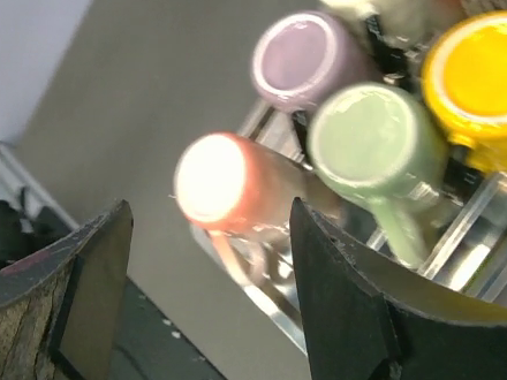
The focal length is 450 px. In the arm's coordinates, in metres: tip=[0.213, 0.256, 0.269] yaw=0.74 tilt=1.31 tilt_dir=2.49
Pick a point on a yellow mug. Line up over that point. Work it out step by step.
Yellow mug: at (502, 81)
Spot straight below the gripper: (400, 278)
Error right in the picture ~ 0.095 m
Error up in the picture ~ 0.100 m
Picture right, in the arm's axes = (cos(yaw), sin(yaw)) = (cos(0.74), sin(0.74)) = (0.738, 0.674)
Picture up, in the arm's axes = (-sin(yaw), cos(yaw)) = (-0.674, 0.738)
Move = error right * picture right + error up * picture up = 0.095 * (0.738, 0.674) + 0.100 * (-0.674, 0.738) = (0.003, 0.138) m
Target = tip + move = (0.213, 0.256) + (0.003, 0.138) = (0.216, 0.394) m
Distance to move = sqrt(0.003**2 + 0.138**2) = 0.138 m
Already lined up (within 0.02 m)? 0.138 >= 0.02, so no
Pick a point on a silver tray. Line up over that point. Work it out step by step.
Silver tray: at (494, 232)
Spot straight below the gripper: (400, 278)
Error right in the picture ~ 0.070 m
Error up in the picture ~ 0.027 m
Picture right, in the arm's axes = (cos(yaw), sin(yaw)) = (cos(0.74), sin(0.74)) = (0.738, 0.674)
Picture up, in the arm's axes = (-sin(yaw), cos(yaw)) = (-0.674, 0.738)
Move = error right * picture right + error up * picture up = 0.070 * (0.738, 0.674) + 0.027 * (-0.674, 0.738) = (0.033, 0.067) m
Target = tip + move = (0.213, 0.256) + (0.033, 0.067) = (0.246, 0.323) m
Distance to move = sqrt(0.033**2 + 0.067**2) = 0.075 m
Already lined up (within 0.02 m)? 0.075 >= 0.02, so no
